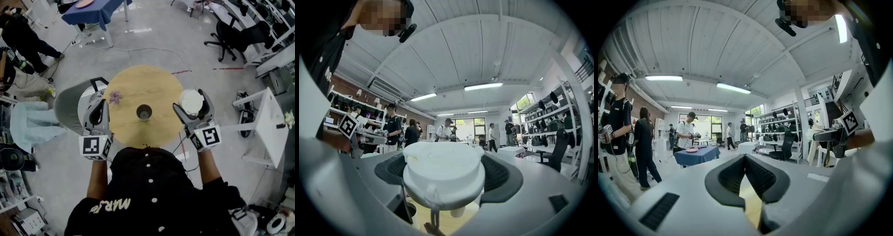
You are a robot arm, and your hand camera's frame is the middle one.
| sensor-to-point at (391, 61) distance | 1.32m |
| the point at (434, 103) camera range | 3.94m |
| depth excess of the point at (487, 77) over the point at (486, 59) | 0.60m |
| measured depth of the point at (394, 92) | 2.47m |
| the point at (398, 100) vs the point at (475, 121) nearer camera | The point at (398, 100) |
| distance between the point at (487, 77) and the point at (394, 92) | 3.56m |
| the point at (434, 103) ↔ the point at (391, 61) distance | 2.86m |
